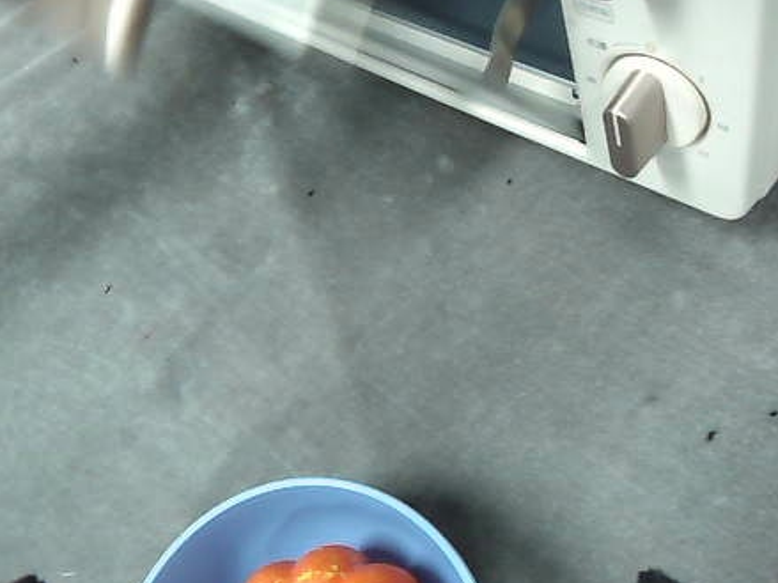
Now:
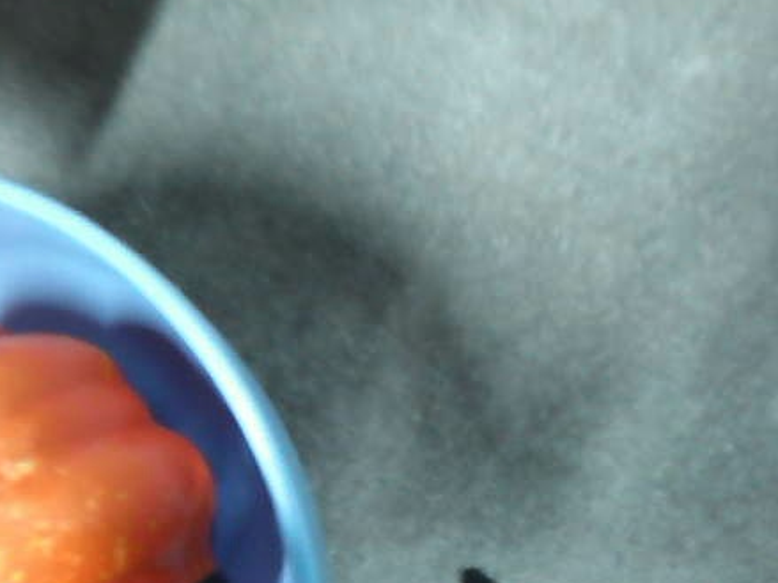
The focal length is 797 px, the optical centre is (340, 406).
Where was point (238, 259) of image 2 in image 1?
[469, 545]
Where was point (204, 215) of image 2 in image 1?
[455, 519]
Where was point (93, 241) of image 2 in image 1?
[437, 533]
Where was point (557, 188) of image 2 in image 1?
[643, 545]
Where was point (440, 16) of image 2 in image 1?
[592, 450]
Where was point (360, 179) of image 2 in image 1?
[541, 519]
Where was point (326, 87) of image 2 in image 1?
[530, 471]
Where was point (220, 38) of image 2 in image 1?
[479, 437]
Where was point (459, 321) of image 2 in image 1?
out of view
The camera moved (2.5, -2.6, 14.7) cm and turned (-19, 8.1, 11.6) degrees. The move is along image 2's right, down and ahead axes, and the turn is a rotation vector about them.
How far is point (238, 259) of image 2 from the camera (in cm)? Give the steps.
In image 1: (469, 545)
Lens distortion: small
Without the rotation = (469, 545) rotated by (19, -8.1, -11.6) degrees = (353, 262)
Parallax in x = 353 − 238 = 115 px
Pixels from centre = 353 − 340 = 13 px
Depth = (focal length × move right − pixels from centre × move ahead) ÷ parallax = (797 × 2.5 − 13 × 14.7) ÷ 115 = (1992.5 − 191.1) ÷ 115 = 1801.4 ÷ 115 = 15.7 cm
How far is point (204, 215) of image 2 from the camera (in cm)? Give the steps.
In image 1: (455, 519)
Lens distortion: small
Without the rotation = (455, 519) rotated by (19, -8.1, -11.6) degrees = (335, 240)
Parallax in x = 335 − 204 = 131 px
Pixels from centre = 335 − 340 = -5 px
Depth = (focal length × move right − pixels from centre × move ahead) ÷ parallax = (797 × 2.5 − (-5) × 14.7) ÷ 131 = (1992.5 − (-73.5)) ÷ 131 = 2066 ÷ 131 = 15.8 cm
